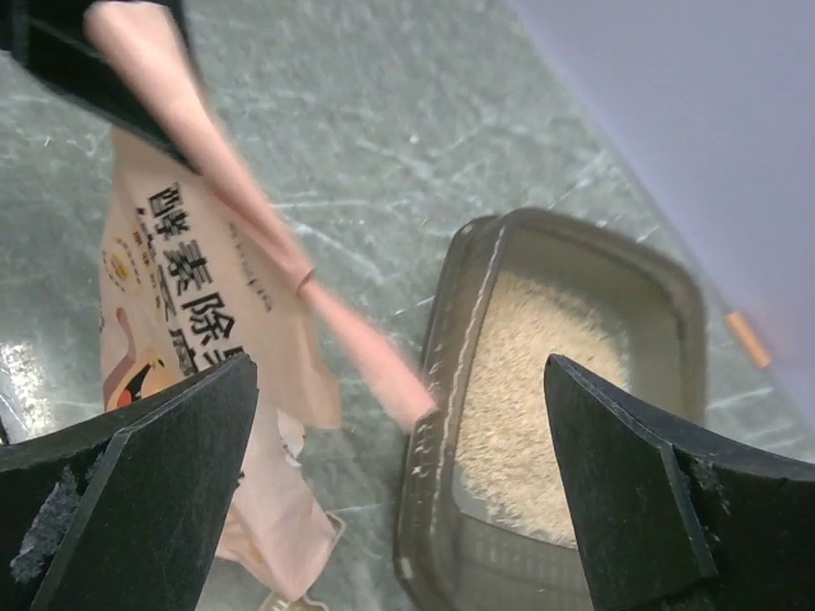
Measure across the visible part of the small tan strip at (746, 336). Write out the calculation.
Physical span ≈ 7.7 cm
Endpoints: (730, 313), (766, 365)
Span in the image = √((766 − 730)² + (365 − 313)²) = 63 px
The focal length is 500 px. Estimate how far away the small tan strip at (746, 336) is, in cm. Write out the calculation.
Depth = focal length × physical span / span in the image = 500 × 7.7 / 63 = 61.1 cm
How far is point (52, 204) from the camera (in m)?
0.41
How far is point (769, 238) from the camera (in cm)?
57.9
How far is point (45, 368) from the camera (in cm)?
36.5
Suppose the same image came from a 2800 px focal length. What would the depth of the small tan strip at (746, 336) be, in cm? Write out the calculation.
Depth = focal length × physical span / span in the image = 2800 × 7.7 / 63 = 342.2 cm
